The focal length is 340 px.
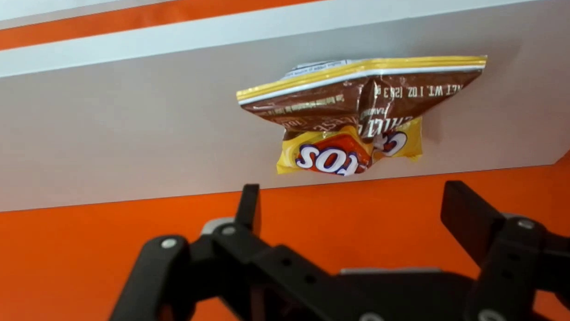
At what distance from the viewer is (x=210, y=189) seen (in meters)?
0.37

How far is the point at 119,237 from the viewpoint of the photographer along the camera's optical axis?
0.37 m

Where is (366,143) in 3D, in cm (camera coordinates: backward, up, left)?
(-20.1, 1.0, -4.8)

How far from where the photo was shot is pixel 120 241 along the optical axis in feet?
1.22

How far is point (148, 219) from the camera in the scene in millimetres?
377

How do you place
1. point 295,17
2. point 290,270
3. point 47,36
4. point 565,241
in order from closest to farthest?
point 290,270 < point 565,241 < point 295,17 < point 47,36

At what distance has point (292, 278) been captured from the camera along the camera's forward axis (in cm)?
8.6

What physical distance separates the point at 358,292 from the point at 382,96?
13.0cm

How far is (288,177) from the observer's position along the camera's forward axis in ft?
1.14

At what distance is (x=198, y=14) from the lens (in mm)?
586

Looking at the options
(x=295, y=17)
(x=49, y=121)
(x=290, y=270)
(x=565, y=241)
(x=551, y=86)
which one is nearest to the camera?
(x=290, y=270)

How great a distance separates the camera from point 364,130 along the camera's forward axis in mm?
195

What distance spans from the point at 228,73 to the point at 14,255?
1.173 feet

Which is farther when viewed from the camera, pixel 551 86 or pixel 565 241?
pixel 551 86

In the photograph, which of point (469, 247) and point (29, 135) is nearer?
point (469, 247)

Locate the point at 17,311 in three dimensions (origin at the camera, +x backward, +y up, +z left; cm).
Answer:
(-35.2, -15.5, 27.6)

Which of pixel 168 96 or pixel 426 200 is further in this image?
pixel 426 200

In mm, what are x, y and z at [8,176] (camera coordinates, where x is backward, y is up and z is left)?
(-337, -16, 273)

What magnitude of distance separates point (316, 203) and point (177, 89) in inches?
7.48

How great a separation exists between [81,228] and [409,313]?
40.3 cm

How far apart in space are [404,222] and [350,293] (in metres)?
0.27

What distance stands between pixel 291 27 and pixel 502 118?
0.18 meters

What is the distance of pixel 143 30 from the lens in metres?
0.21
